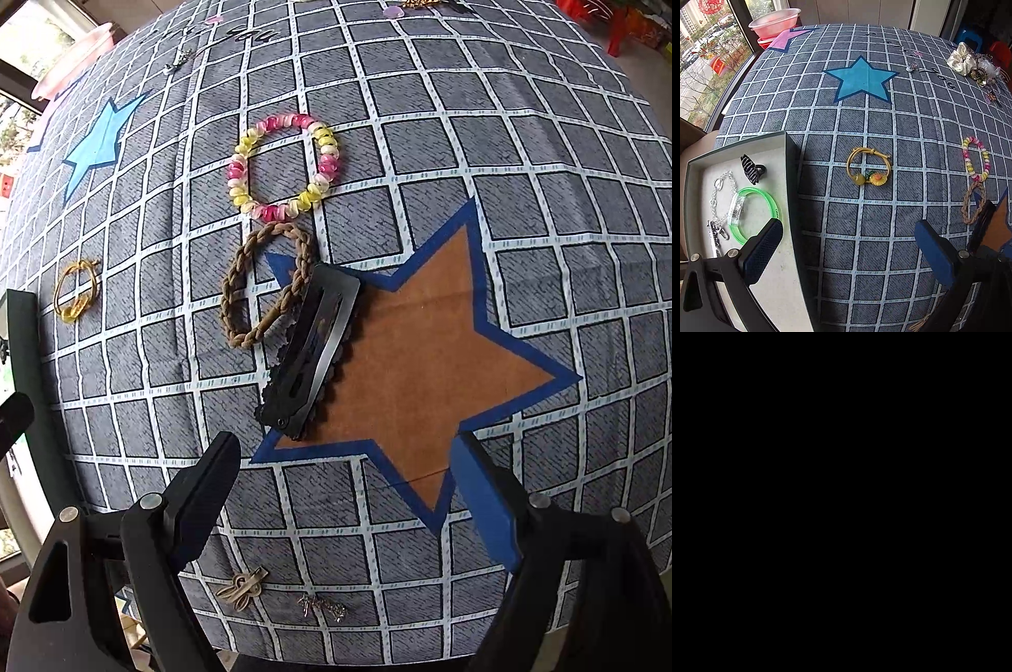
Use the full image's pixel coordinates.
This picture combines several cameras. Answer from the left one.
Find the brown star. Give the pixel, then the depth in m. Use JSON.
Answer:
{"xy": [419, 352], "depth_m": 0.140}

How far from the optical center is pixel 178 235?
167 mm

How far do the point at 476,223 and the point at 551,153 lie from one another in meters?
0.07

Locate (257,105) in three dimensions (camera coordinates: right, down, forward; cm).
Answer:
(-5.2, -15.3, 16.6)

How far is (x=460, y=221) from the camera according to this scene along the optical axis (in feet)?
0.46

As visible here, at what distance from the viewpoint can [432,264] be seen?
0.462 ft

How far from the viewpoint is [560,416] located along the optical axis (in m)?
0.12

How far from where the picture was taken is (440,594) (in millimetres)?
129

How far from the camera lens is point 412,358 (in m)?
0.14

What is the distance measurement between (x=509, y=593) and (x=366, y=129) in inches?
7.94

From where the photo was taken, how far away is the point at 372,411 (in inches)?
5.59

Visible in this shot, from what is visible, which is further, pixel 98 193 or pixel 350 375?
pixel 98 193

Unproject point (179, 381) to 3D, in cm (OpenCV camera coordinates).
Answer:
(-8.8, 2.4, 16.2)

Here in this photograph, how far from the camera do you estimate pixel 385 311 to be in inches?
5.64

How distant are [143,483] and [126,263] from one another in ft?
0.48

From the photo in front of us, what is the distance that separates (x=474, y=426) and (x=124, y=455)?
215 mm

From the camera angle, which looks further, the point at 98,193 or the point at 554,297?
the point at 98,193
